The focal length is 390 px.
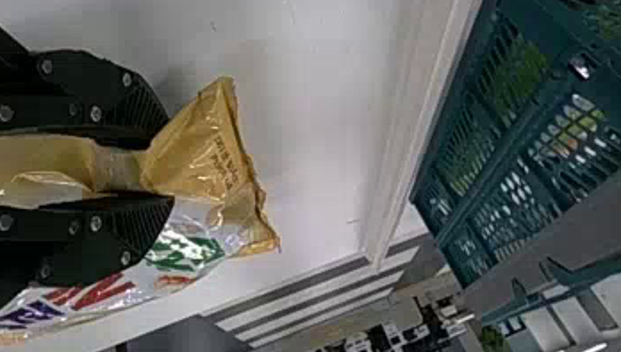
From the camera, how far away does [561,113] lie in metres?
0.219

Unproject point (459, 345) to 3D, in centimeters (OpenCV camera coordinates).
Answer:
(494.5, 565.3, 1320.3)

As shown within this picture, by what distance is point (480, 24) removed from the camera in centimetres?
24.4

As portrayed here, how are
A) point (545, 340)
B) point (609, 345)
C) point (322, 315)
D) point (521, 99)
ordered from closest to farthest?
1. point (521, 99)
2. point (322, 315)
3. point (609, 345)
4. point (545, 340)

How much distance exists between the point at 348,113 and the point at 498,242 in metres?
0.171

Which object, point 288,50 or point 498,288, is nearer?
point 288,50

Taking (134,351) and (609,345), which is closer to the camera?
(134,351)

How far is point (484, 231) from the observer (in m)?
0.350

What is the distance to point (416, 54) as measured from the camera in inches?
9.23

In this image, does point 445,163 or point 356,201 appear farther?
point 356,201

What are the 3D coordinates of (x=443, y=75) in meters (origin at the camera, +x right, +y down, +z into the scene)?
(0.076, -0.058, 0.224)

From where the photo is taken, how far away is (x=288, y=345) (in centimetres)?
642.7

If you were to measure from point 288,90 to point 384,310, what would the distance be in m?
7.248

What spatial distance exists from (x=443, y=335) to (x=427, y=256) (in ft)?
15.736

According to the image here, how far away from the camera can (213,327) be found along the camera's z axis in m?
3.950

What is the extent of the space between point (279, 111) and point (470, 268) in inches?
10.56

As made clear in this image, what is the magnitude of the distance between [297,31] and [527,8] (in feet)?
0.415

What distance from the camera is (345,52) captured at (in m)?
0.235

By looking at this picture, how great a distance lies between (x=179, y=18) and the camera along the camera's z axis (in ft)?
0.576

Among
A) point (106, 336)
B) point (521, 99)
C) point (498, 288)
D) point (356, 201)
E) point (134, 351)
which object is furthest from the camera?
point (134, 351)

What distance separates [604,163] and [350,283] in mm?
4453

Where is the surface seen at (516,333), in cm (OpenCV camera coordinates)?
(647.2, 494.8, 1252.0)

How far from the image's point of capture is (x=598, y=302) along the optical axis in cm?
1166.7
